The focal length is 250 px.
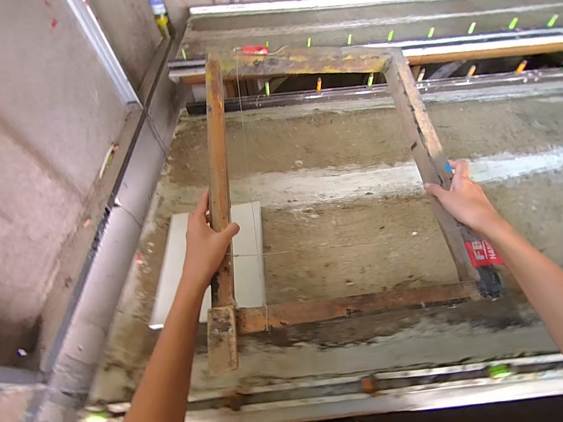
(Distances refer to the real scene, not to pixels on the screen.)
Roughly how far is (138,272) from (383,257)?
52.3 cm

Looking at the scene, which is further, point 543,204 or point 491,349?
point 543,204

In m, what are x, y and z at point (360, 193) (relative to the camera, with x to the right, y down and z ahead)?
(0.206, -0.045, 0.643)

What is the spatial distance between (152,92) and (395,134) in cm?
134.5

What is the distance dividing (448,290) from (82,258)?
3.145 ft

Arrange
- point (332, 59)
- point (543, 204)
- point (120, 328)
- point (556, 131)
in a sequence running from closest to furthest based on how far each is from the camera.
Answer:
point (120, 328) < point (332, 59) < point (543, 204) < point (556, 131)

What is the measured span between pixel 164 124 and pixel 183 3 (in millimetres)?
1164

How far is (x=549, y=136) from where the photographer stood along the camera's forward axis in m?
0.765

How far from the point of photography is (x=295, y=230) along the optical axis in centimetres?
58.2

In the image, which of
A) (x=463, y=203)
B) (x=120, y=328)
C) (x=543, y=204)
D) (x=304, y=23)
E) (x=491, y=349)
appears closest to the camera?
(x=463, y=203)

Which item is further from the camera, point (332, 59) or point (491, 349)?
point (332, 59)

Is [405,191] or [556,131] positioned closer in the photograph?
[405,191]

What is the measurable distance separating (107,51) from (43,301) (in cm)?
107.0

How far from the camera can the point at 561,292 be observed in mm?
276

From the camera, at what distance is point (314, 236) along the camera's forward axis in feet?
1.859

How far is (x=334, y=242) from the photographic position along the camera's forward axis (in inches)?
21.76

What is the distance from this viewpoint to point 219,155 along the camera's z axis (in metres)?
0.389

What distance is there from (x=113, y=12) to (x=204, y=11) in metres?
0.604

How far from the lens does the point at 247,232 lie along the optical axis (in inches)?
21.75

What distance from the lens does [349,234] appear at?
1.870 feet

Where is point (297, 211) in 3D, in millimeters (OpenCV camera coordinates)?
(40, 3, 613)

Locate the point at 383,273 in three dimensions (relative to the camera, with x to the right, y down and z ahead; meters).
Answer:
(0.209, 0.129, 0.507)

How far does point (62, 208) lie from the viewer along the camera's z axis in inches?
31.37
